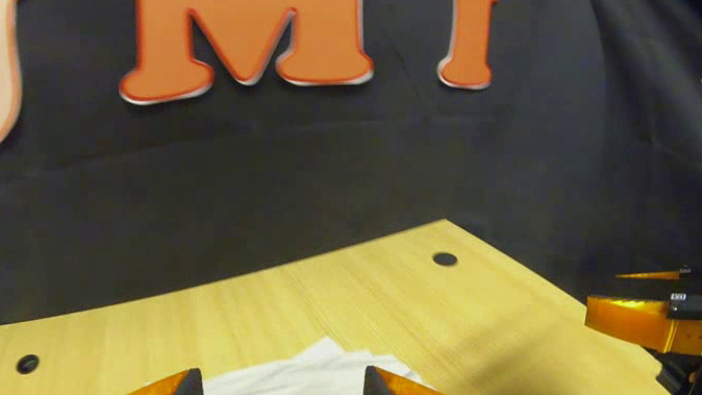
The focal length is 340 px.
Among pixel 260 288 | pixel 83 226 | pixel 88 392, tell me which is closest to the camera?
pixel 88 392

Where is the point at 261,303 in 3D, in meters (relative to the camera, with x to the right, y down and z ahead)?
(-0.128, 0.178, 0.449)

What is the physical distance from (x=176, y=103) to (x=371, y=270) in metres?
0.412

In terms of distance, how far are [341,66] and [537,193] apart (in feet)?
1.674

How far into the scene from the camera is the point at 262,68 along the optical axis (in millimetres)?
352

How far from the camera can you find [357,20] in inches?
14.41

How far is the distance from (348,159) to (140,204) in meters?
0.304

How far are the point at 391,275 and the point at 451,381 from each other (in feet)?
0.784

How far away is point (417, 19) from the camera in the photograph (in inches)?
15.54

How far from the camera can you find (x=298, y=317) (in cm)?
42.4

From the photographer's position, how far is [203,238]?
1.451ft

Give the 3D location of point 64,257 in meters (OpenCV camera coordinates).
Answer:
(-0.412, 0.090, 0.337)

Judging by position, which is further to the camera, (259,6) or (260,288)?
(260,288)

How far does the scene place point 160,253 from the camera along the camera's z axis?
0.416 meters

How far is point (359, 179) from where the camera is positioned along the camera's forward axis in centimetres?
51.3

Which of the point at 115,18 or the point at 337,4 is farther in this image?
the point at 337,4

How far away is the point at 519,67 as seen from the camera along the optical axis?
498 mm

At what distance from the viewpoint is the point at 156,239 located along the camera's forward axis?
15.94 inches

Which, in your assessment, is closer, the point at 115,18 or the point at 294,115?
the point at 115,18

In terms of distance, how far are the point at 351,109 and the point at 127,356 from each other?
48.9cm

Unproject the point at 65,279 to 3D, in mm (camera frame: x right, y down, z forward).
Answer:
(-430, 134, 347)

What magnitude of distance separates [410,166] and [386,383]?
1.484 ft

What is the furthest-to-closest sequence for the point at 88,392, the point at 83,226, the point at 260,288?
the point at 260,288 > the point at 83,226 > the point at 88,392
